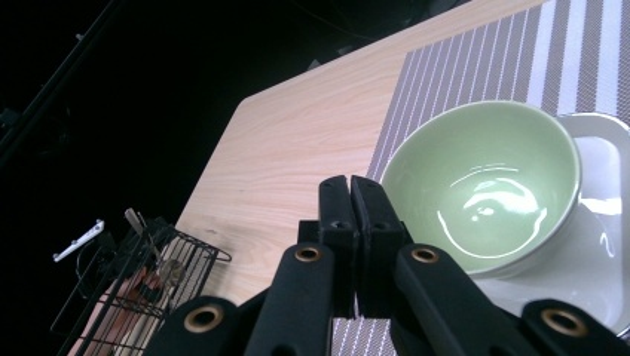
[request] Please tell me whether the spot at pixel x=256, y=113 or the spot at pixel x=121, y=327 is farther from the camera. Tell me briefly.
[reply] Farther: the spot at pixel x=256, y=113
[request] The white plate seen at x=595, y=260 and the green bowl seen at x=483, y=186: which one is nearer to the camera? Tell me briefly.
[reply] The white plate is the nearer one.
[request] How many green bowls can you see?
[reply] I can see one green bowl.
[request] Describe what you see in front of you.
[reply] My black gripper is over a light wooden table with a green bowl and a white dish near a striped mat, and a black wire basket holding some items is at the lower left.
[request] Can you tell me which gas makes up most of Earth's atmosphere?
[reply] Nitrogen
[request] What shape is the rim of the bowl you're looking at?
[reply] Round
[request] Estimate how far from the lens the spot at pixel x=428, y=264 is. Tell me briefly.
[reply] The depth is 2.6in.
